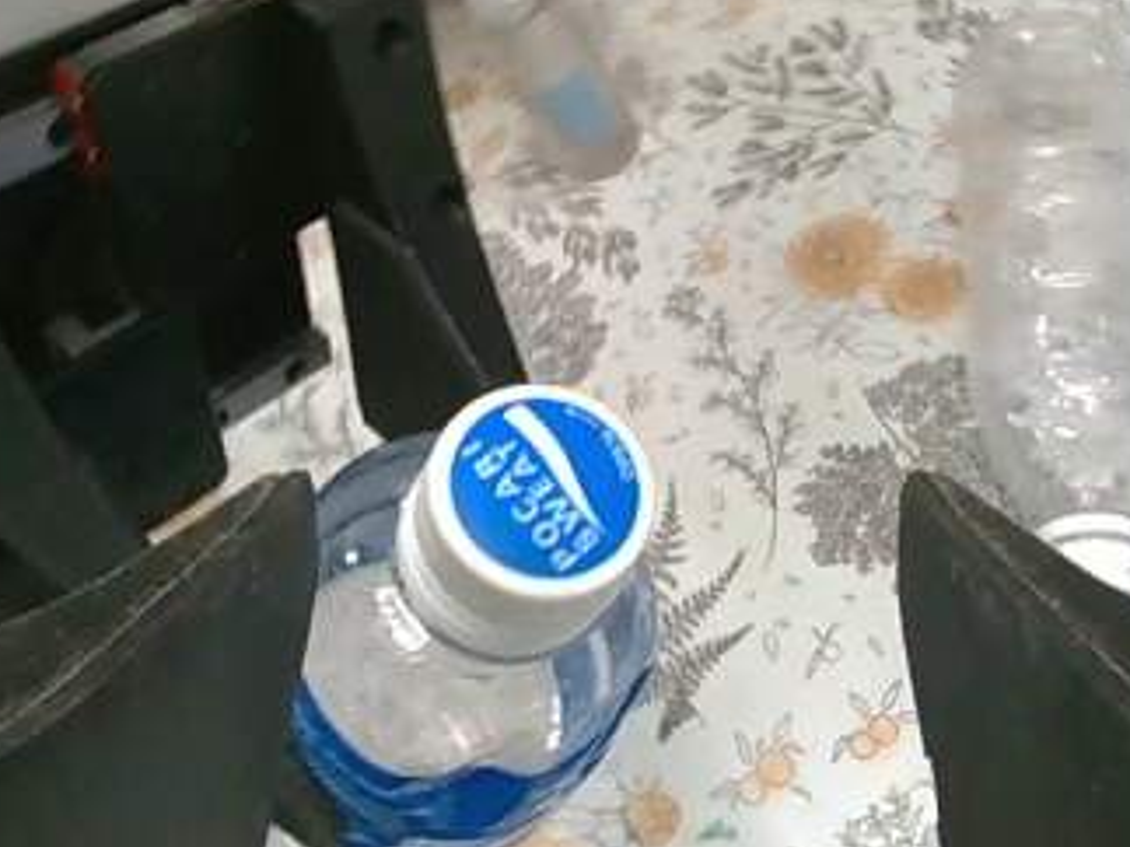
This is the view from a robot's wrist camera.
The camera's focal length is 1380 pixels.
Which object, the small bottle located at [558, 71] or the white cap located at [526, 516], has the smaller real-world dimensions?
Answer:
the white cap
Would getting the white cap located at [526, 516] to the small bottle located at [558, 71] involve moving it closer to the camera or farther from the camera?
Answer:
farther
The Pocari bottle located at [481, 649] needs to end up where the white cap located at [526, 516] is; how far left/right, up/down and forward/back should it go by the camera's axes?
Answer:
right by 0.01 meters; up by 0.02 meters; back by 0.01 meters
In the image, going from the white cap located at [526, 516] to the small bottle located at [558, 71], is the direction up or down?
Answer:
up
